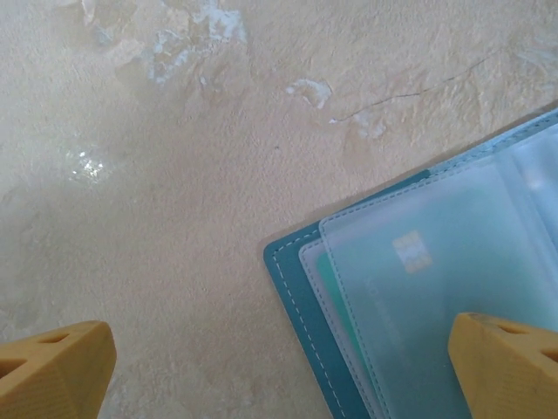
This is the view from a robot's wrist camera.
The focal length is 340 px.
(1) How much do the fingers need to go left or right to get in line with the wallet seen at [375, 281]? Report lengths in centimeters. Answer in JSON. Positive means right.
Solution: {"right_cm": 2.9}
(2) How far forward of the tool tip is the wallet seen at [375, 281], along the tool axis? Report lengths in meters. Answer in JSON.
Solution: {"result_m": 0.014}
